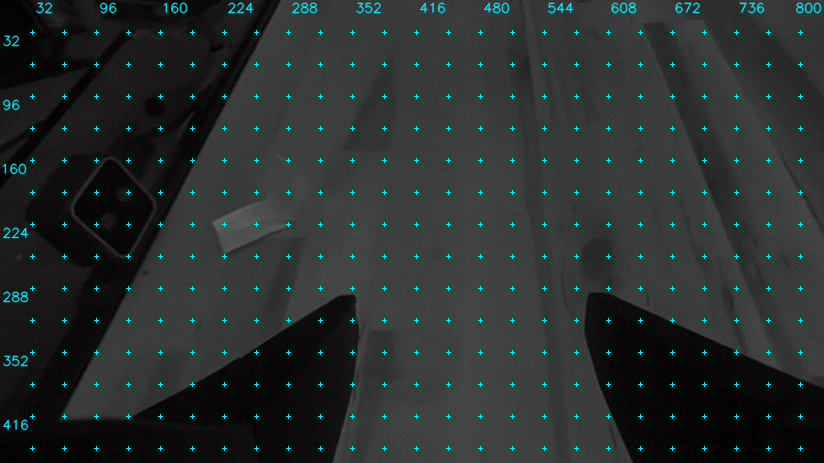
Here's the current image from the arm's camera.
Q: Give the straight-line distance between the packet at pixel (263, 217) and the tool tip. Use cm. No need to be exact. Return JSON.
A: {"value_cm": 21}
